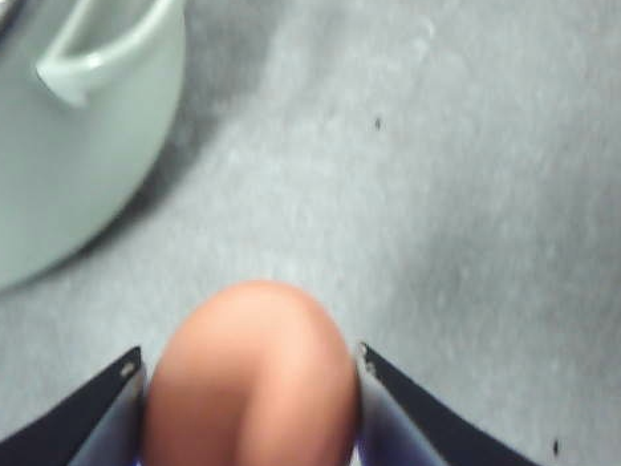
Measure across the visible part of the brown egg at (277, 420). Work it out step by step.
Real span ≈ 3.9 cm
Edges: (145, 420), (356, 420)
Span in pixels = 356 - 145 = 211 px
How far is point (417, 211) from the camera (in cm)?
28.4
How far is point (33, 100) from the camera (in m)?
0.204
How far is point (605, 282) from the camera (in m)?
0.261
